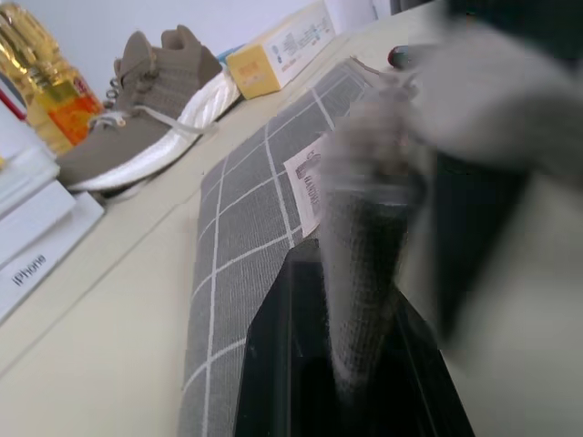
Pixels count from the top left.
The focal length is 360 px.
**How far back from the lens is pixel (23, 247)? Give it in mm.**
Around 267 millimetres.

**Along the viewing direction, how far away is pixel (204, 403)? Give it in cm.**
Around 11 centimetres.

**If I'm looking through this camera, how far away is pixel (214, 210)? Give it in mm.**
Around 182 millimetres.

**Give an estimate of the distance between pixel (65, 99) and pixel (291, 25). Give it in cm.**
Around 31 centimetres.

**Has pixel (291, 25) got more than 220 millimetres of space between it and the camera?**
Yes.

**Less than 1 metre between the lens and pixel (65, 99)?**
Yes.

